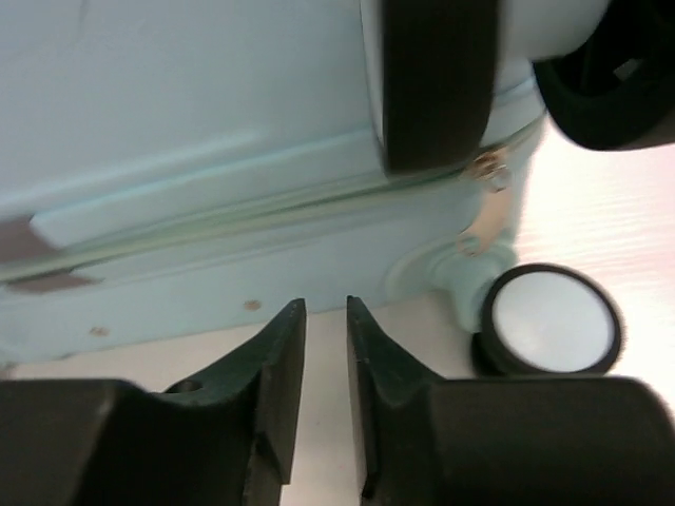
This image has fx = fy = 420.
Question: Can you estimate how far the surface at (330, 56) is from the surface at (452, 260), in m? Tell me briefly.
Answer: Around 0.125 metres.

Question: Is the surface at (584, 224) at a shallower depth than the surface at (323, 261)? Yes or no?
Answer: no

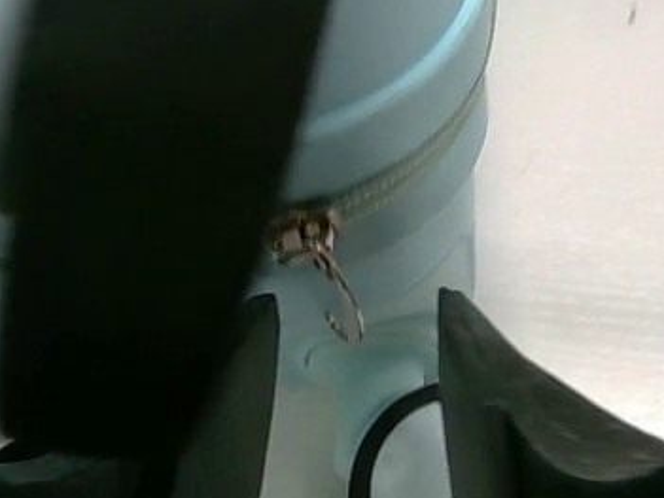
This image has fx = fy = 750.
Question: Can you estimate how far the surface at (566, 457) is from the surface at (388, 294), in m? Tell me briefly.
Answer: Around 0.116 metres.

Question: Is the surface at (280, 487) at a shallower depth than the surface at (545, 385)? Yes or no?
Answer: no

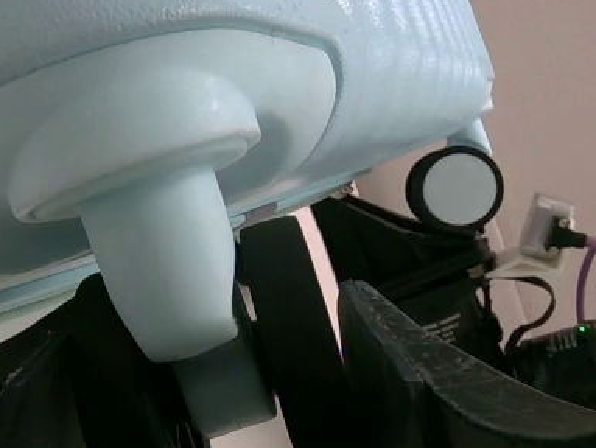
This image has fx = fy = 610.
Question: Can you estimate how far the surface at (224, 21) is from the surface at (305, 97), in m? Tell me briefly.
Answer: Around 0.034 metres.

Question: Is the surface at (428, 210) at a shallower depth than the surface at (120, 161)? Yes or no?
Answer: no

